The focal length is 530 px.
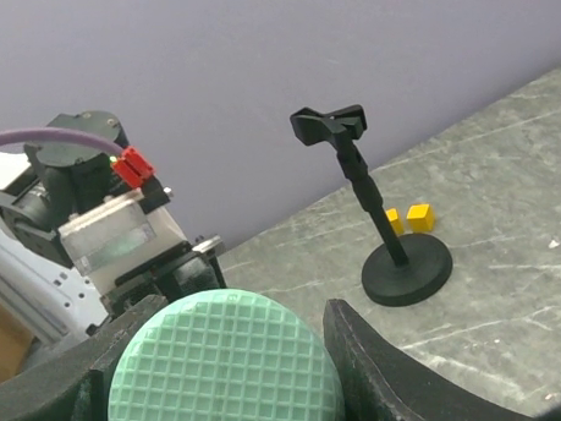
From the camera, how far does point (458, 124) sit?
2.781 ft

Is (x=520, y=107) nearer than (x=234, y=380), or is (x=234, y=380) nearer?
(x=234, y=380)

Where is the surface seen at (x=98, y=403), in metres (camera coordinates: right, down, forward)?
(-0.030, 0.031, 0.084)

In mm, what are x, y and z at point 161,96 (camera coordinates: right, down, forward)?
(-175, -168, 788)

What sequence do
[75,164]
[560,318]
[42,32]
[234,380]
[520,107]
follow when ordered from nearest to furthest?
[234,380]
[75,164]
[560,318]
[42,32]
[520,107]

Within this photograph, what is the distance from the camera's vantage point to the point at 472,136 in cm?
80.4

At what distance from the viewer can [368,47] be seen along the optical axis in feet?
2.666

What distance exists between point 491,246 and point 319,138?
242 millimetres

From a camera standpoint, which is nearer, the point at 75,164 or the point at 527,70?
the point at 75,164

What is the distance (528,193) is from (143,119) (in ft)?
1.771

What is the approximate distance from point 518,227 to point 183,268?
1.482 ft

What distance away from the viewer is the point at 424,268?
0.613m

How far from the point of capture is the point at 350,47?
0.808 meters

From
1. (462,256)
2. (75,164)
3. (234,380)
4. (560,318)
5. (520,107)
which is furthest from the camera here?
(520,107)

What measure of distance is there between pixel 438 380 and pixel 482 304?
1.666ft

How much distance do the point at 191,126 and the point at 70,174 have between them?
0.508 m

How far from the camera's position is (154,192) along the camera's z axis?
0.273 m

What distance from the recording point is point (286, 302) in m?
0.709

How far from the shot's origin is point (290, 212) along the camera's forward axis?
916mm

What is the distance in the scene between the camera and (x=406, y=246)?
657mm

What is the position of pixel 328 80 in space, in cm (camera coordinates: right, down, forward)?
(7.2, -19.8, 82.5)

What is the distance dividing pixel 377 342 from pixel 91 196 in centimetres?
26.9
